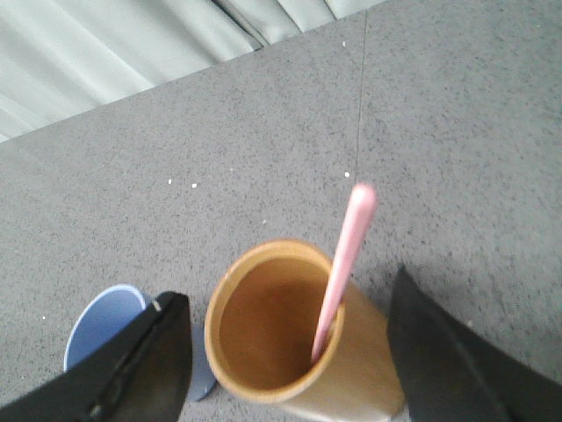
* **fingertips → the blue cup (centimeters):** 26.6
